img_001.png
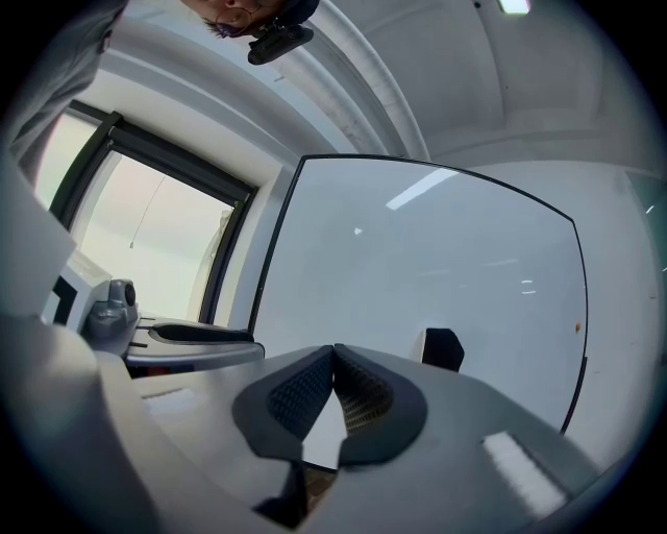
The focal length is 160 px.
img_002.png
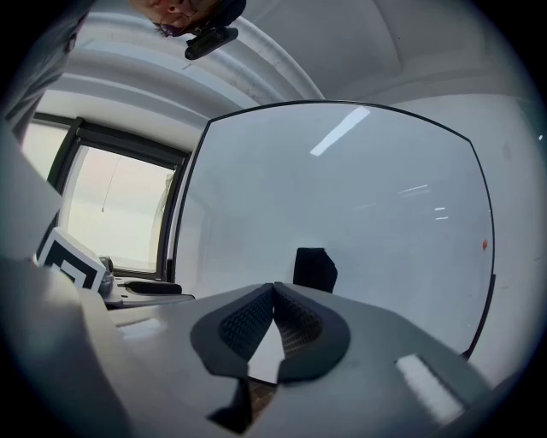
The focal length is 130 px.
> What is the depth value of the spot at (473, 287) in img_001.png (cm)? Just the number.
29.0
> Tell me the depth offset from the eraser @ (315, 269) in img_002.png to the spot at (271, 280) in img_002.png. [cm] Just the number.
5.4
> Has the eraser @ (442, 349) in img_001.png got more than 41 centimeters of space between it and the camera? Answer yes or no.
no
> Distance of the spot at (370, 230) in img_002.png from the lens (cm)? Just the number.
24.1
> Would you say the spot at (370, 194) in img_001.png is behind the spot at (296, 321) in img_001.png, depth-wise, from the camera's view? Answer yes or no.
yes
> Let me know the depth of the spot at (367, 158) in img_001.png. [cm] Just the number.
43.1
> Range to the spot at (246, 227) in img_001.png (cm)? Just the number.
64.2
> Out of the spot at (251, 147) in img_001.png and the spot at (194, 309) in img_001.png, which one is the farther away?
spot at (194, 309) in img_001.png
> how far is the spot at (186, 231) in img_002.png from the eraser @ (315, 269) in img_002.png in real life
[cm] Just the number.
38.0
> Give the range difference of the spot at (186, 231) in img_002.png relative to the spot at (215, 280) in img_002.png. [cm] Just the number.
5.4
